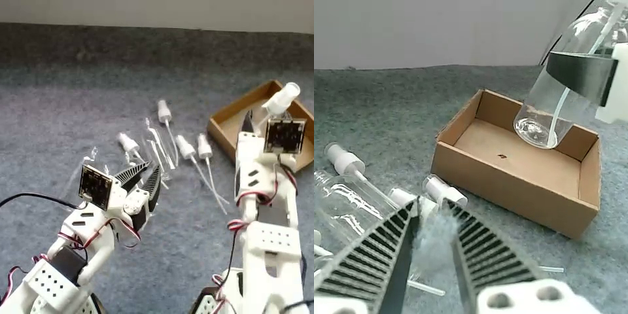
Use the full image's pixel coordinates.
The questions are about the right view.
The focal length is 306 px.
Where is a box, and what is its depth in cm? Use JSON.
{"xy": [505, 184], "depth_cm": 27.8}
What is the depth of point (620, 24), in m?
0.192
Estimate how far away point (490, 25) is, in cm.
52.6
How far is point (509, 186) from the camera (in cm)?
27.6
